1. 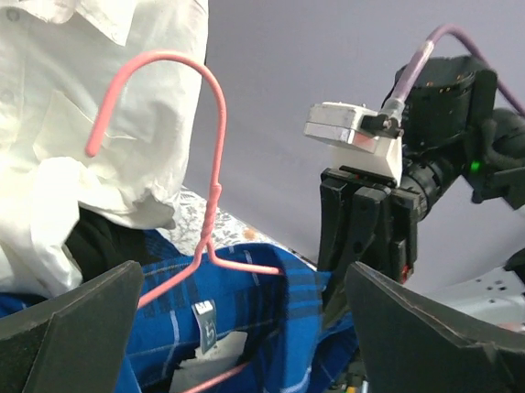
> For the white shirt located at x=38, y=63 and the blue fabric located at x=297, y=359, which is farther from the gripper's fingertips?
the white shirt
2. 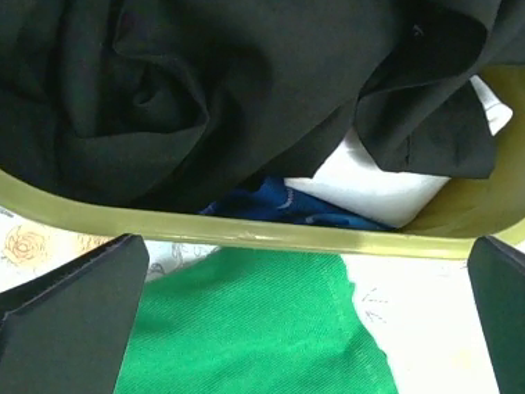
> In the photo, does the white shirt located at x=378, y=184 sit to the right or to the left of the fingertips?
right
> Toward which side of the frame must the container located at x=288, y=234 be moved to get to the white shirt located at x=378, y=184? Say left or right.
right
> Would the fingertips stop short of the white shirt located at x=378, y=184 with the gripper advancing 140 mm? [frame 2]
no
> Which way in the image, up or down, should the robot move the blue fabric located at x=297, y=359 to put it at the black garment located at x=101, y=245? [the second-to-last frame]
up
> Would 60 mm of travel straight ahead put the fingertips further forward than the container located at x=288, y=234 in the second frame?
yes
